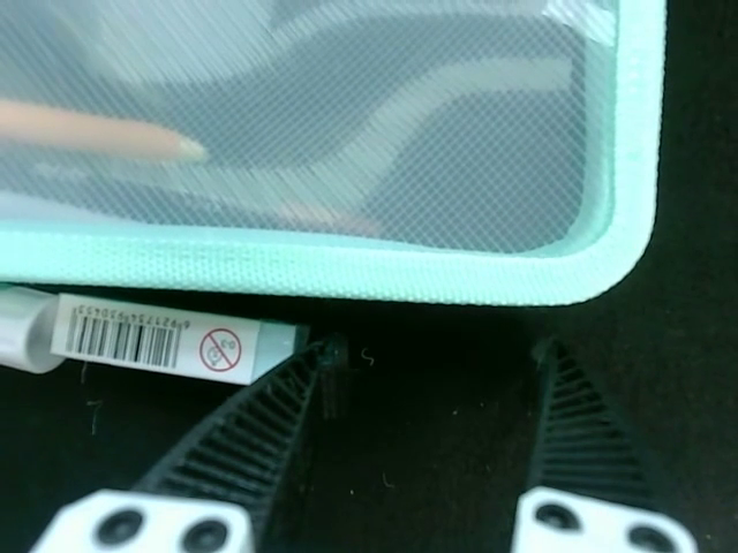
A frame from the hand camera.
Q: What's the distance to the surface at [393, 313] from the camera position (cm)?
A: 13.9 centimeters
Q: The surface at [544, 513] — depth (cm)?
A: 7.6 centimeters
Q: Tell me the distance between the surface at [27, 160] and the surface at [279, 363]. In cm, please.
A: 10.0 centimeters
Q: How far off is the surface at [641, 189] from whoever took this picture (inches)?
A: 4.4 inches
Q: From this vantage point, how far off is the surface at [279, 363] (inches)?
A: 4.6 inches
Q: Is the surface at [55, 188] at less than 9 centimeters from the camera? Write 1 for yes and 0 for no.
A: 0
